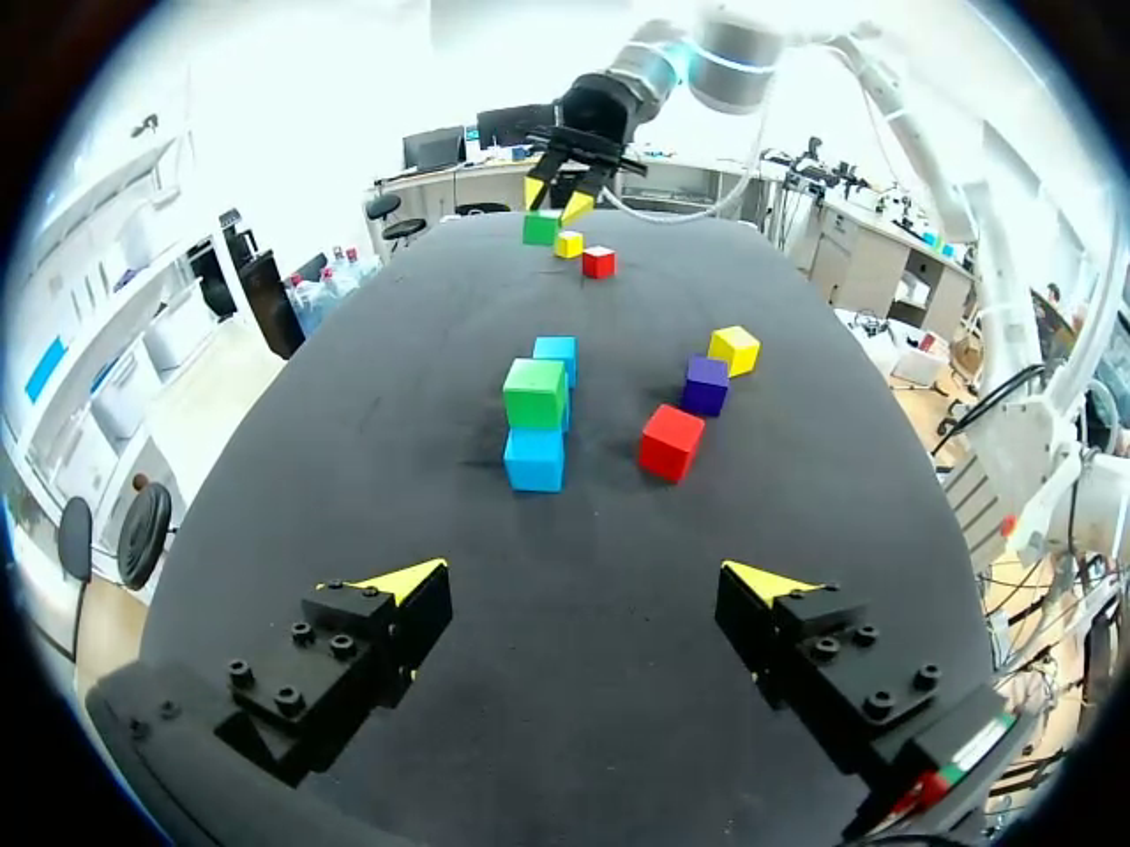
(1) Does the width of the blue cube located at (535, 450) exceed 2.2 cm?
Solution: Yes.
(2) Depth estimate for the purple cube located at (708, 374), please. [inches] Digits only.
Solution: 9.9
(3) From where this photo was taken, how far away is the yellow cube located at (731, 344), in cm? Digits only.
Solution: 27.8
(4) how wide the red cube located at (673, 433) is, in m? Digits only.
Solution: 0.033
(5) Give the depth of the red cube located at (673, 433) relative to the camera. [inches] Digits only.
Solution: 8.4
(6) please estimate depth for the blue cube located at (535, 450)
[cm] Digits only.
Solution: 20.5
